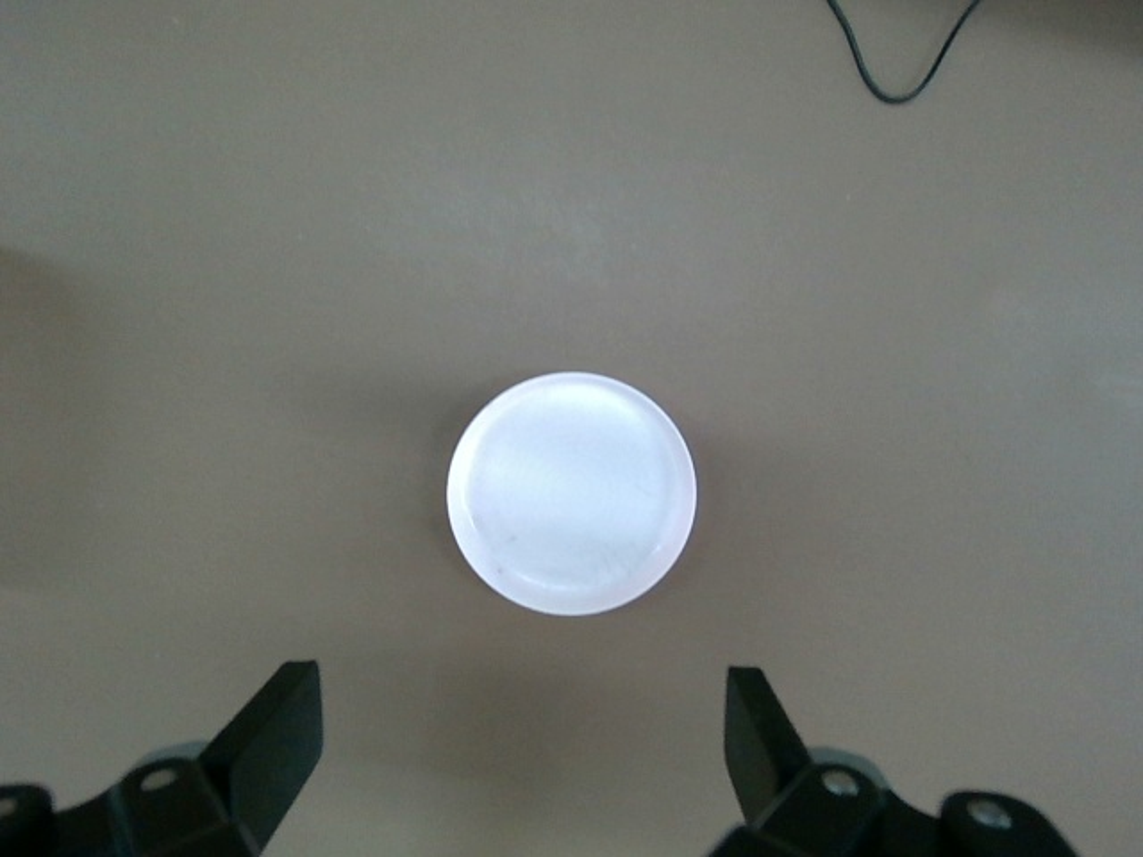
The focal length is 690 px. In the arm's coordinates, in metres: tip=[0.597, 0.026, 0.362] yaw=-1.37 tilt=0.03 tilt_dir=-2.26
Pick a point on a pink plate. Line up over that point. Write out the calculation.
Pink plate: pixel (572, 491)
Where the gripper would land: (548, 445)
Gap right in the image ≈ 0.017 m
Gap up in the image ≈ -0.036 m
Image right, in the arm's axes = (cos(yaw), sin(yaw)) = (cos(-1.37), sin(-1.37)) = (0.199, -0.980)
Image up, in the arm's axes = (-sin(yaw), cos(yaw)) = (0.980, 0.199)
Move = gap right * image right + gap up * image up = 0.017 * (0.199, -0.980) + (-0.036) * (0.980, 0.199) = (-0.032, -0.024) m
New position = tip + move = (0.597, 0.026) + (-0.032, -0.024) = (0.565, 0.002) m
Length of the move = sqrt((-0.032)^2 + (-0.024)^2) = 0.040 m
Lined up before the move (within 0.02 m)? 0.040 >= 0.02, so no
